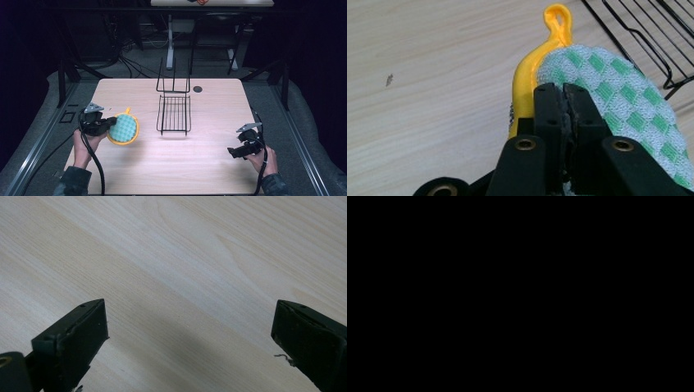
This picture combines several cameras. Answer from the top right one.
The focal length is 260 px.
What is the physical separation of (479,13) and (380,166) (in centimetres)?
21.3

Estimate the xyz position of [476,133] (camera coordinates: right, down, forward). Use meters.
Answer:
(-0.044, 0.036, 0.260)

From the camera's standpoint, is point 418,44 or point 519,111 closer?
point 519,111

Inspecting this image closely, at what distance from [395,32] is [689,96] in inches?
14.16

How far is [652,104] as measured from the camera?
0.133 m

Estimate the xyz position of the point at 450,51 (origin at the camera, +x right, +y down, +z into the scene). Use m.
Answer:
(-0.083, -0.056, 0.311)

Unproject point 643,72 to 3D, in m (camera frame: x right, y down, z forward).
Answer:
(0.147, -0.030, 0.294)

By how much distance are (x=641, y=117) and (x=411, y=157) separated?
0.690 feet

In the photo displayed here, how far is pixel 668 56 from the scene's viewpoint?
1.005ft

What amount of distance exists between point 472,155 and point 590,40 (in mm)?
198

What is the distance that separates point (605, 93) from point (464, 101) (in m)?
0.180

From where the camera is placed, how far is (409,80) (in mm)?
291

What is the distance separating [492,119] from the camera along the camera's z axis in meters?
0.267

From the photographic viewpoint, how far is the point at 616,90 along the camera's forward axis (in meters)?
0.134

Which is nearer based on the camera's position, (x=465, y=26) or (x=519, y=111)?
(x=519, y=111)

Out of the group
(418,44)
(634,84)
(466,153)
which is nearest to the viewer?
(634,84)

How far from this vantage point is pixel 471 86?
287 mm

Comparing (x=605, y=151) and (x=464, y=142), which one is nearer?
(x=605, y=151)

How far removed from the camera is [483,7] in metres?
0.347

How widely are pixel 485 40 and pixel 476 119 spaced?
10.6cm

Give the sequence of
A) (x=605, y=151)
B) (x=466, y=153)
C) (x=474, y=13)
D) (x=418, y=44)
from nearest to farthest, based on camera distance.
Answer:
1. (x=605, y=151)
2. (x=466, y=153)
3. (x=418, y=44)
4. (x=474, y=13)

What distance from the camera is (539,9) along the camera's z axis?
346mm

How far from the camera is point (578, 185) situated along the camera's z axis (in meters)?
0.083
